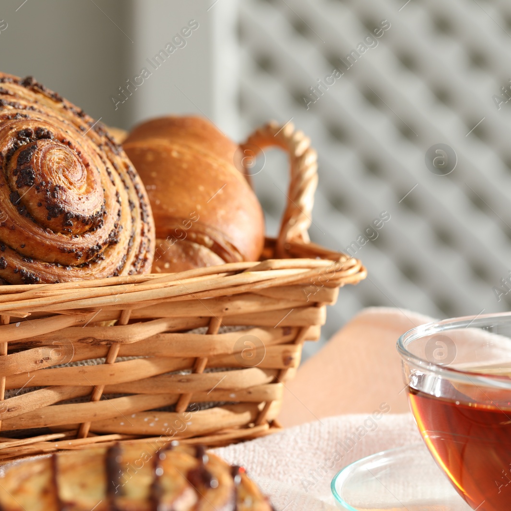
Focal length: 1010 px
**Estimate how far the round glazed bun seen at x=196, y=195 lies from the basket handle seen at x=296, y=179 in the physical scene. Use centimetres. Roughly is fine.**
Approximately 5 centimeters.

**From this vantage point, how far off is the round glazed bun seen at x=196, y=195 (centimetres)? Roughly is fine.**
Close to 43 centimeters.

